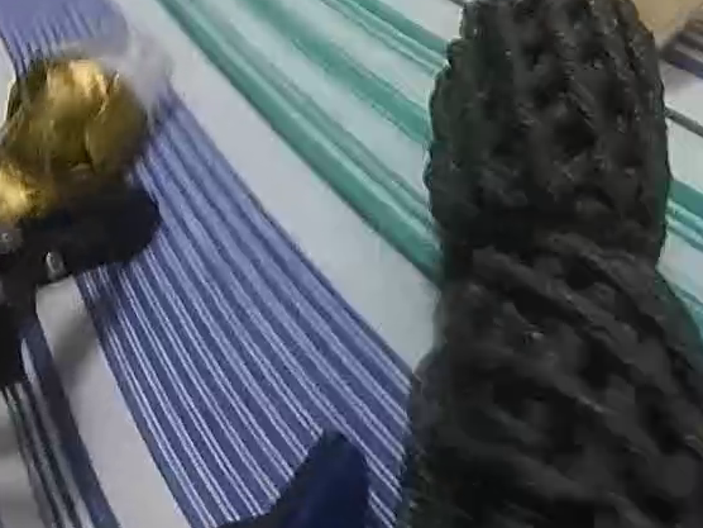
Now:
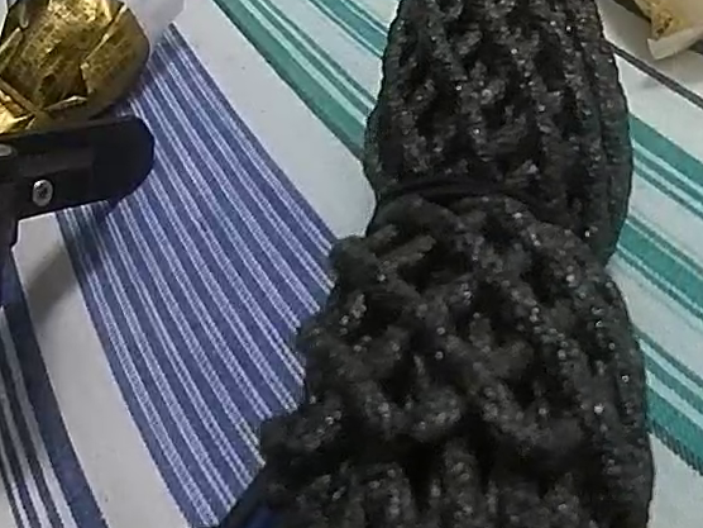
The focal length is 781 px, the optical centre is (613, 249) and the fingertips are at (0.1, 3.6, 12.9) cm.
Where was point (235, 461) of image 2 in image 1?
[252, 503]
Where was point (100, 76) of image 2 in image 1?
[103, 146]
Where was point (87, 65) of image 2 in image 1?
[89, 136]
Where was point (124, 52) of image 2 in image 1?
[122, 121]
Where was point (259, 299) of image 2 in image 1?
[262, 345]
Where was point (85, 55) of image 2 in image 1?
[85, 127]
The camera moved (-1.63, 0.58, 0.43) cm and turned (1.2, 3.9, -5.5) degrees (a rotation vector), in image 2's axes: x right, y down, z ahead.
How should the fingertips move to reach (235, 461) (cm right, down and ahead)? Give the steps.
In image 1: (252, 503)
Lens distortion: too large to triangulate
Depth by eye ~ 11.8 cm
Right of the camera ~ -6.4 cm
Down from the camera ~ 3.6 cm
From the fingertips = (right, down, depth) - fingertips = (-6.4, 3.6, 11.8) - (0.1, 3.6, 12.9) = (-6.5, 0.0, -1.1) cm
Between the fingers? no
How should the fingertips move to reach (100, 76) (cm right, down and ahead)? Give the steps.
In image 1: (103, 146)
Lens distortion: significant, but it mostly cancels in the depth
With the camera's turn undone = (103, 146) rotated by (-1.2, -3.9, 5.5) degrees = (38, 105)
Disparity in x = 38 - 100 = -62 px
Pixels from centre = 38 - 613 = -575 px
Depth = (focal length * move right - pixels from centre * move ahead) / disparity = (781 * (-1.63) - (-575) * 0.43) / (-62) = (-1273.03 - (-247.25)) / (-62) = -1025.78 / (-62) = 16.5 cm
Right of the camera ~ -13.2 cm
Down from the camera ~ -4.4 cm
From the fingertips = (right, down, depth) - fingertips = (-13.2, -4.4, 16.5) - (0.1, 3.6, 12.9) = (-13.3, -8.0, 3.6) cm
Between the fingers? no
